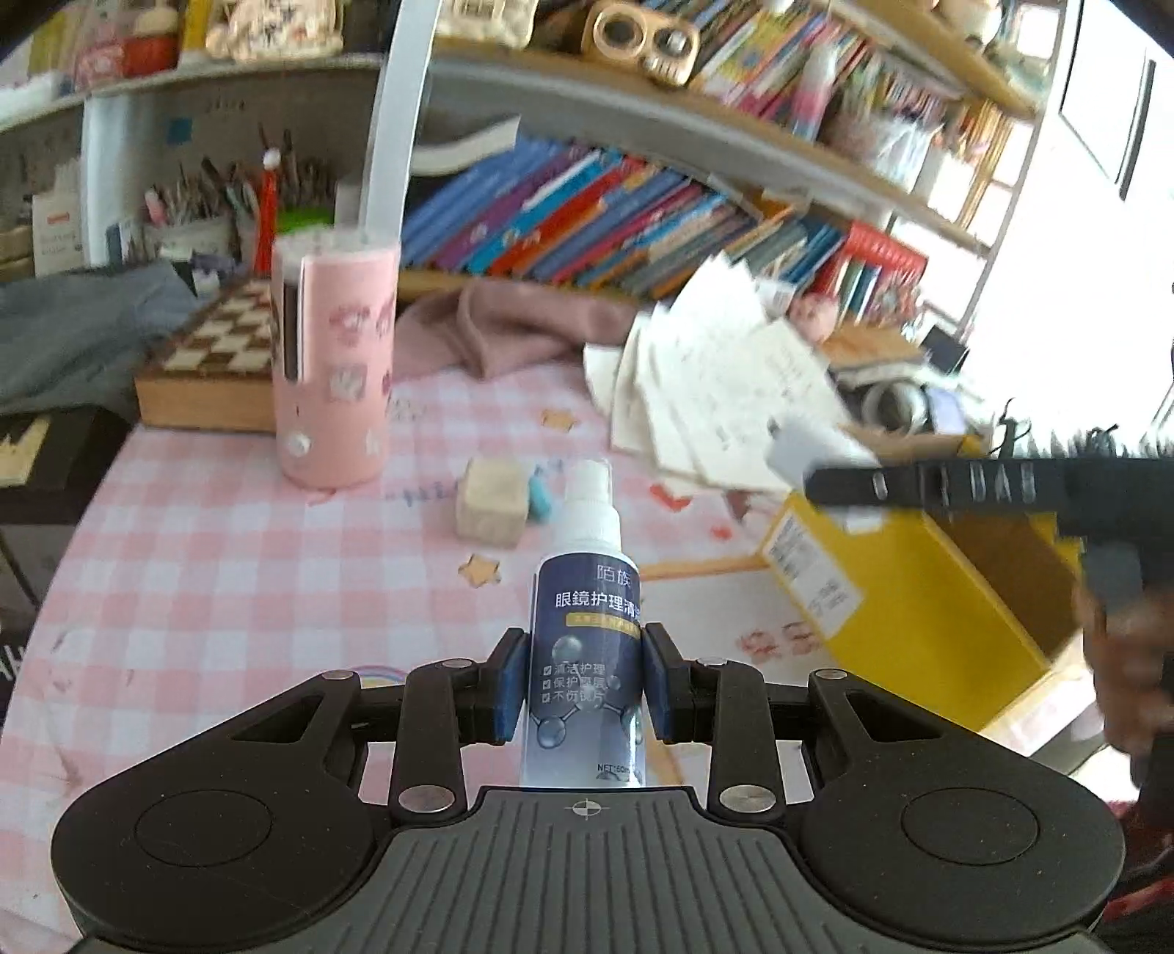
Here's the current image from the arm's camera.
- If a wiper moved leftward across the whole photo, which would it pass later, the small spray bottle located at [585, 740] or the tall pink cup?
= the tall pink cup
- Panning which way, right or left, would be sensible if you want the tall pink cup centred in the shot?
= left
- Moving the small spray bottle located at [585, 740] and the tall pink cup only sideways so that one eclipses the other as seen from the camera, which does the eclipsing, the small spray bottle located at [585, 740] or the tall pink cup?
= the small spray bottle
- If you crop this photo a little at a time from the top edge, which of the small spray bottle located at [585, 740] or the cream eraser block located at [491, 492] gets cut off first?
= the cream eraser block
